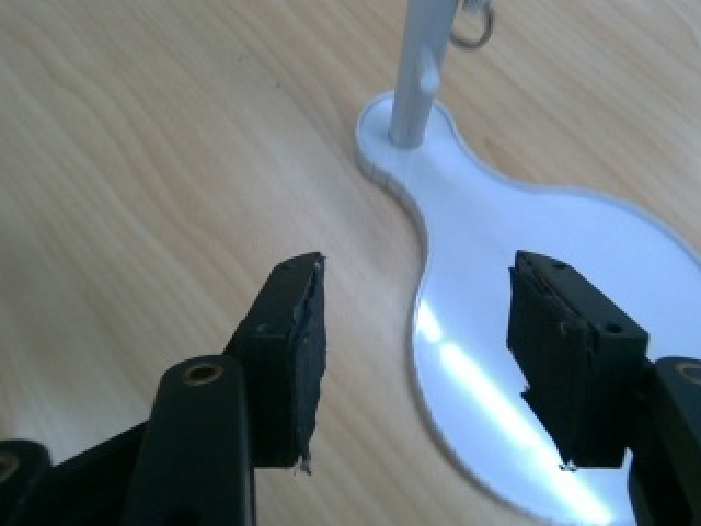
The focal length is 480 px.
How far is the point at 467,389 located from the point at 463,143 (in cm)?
14.0

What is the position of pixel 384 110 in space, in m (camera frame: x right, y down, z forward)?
(0.021, -0.092, 0.286)

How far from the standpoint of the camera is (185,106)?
29.6cm

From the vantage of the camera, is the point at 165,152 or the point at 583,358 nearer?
the point at 583,358

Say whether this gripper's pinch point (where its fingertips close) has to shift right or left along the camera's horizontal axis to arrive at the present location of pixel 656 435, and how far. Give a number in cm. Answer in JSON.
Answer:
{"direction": "right", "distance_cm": 2.7}

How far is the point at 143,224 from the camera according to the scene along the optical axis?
0.881ft

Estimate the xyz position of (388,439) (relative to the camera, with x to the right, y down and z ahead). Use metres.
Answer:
(0.019, 0.085, 0.228)

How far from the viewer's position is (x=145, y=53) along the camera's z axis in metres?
0.310

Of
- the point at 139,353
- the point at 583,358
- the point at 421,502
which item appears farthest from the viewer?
the point at 139,353

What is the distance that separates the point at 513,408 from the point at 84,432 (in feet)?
0.667

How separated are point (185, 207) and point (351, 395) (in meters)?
0.139

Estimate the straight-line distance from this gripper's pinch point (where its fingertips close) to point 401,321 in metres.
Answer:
0.139

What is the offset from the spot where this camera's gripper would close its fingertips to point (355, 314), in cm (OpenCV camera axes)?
(-1.2, 2.0, 13.8)

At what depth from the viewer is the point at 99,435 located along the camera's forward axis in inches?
9.09

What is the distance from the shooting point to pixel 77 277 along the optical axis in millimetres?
259

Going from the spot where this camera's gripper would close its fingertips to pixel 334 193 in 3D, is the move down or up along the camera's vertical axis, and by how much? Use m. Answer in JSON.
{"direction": "up", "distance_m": 0.046}

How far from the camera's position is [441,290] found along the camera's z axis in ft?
0.792

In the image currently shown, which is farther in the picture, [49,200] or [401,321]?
[49,200]

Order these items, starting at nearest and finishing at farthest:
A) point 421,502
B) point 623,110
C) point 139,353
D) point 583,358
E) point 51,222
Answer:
1. point 583,358
2. point 421,502
3. point 139,353
4. point 51,222
5. point 623,110

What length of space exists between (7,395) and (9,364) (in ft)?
0.049

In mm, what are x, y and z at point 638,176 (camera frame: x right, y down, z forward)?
(175, -53, 277)

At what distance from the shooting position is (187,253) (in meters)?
0.263

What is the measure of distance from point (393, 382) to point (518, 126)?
6.91 inches

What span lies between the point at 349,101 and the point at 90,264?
0.571 ft

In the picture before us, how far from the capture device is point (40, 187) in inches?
10.91

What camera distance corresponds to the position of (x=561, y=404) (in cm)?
7.7

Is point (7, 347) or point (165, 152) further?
point (165, 152)
